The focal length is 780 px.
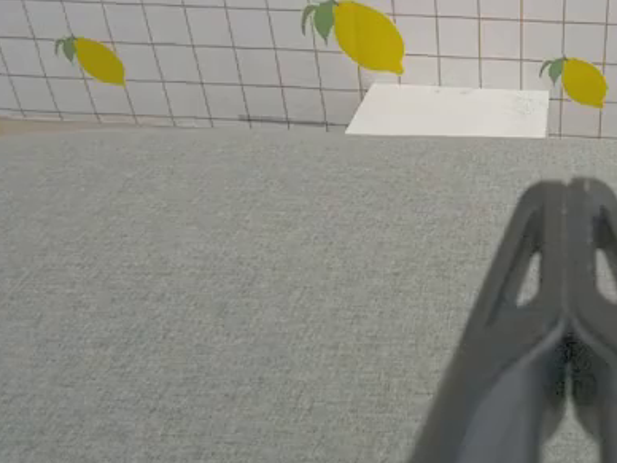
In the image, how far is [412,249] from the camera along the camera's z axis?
33.8 cm

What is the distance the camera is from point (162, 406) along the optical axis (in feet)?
0.939

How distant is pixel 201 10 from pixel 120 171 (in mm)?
593

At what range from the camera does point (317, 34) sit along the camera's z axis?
3.147 feet

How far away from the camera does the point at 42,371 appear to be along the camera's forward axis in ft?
1.026

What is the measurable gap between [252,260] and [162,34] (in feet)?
2.417

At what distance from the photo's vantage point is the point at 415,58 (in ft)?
3.078

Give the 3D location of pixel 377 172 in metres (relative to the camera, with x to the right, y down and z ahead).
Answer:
(0.033, -0.030, 0.402)

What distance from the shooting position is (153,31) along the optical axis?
1023 millimetres

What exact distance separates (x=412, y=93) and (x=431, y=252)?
25.52 inches

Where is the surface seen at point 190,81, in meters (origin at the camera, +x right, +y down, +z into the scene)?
(-0.146, -0.191, 1.053)

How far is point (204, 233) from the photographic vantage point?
0.375m

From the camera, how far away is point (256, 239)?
1.193 ft

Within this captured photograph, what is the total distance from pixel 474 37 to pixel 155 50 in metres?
0.398

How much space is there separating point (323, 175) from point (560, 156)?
0.400 feet

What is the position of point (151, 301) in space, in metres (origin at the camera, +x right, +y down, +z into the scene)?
(-0.058, 0.026, 0.337)

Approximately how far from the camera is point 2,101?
1.158 metres
